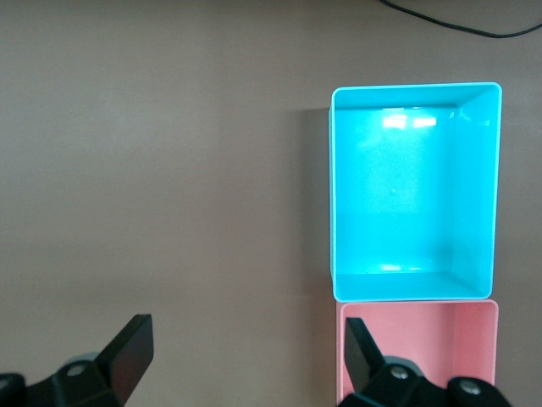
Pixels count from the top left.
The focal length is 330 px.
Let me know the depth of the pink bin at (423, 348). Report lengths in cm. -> 60.1cm
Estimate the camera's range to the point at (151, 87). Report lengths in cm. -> 57.1cm
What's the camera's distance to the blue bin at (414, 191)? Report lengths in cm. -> 57.2cm
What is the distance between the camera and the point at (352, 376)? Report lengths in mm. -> 134mm
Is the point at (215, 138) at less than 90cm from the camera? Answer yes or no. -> yes
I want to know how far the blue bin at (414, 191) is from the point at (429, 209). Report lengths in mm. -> 43mm
